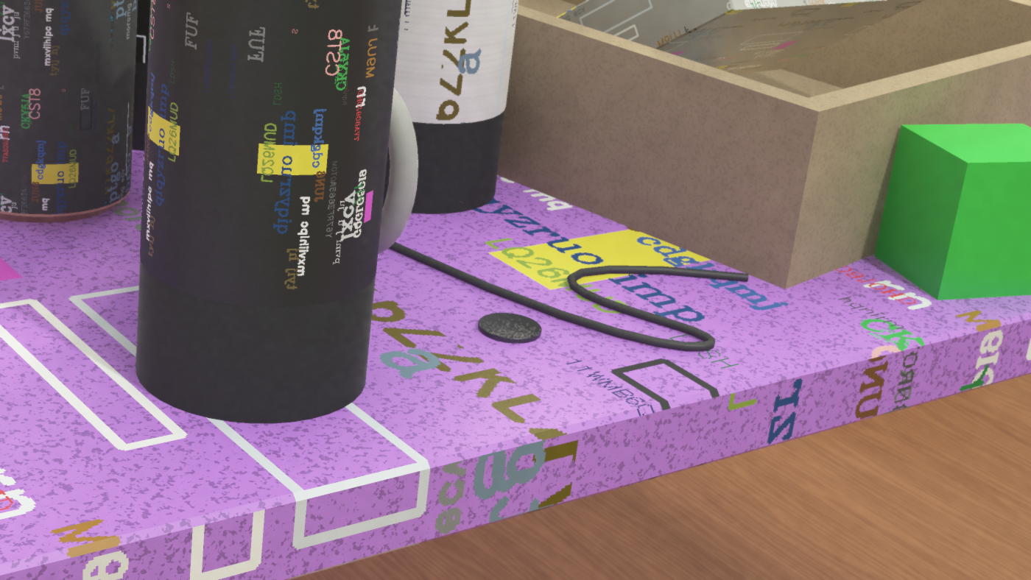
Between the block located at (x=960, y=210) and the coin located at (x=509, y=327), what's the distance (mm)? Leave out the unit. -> 198
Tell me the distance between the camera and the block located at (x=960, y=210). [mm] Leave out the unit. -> 725
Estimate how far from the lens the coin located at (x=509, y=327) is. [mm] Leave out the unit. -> 657
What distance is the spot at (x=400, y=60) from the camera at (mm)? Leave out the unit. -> 737
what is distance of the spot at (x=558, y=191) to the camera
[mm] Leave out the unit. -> 799
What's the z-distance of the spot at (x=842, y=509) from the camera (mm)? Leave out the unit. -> 1913
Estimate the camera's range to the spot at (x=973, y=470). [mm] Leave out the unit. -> 2037
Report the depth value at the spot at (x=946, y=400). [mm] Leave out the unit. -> 2208
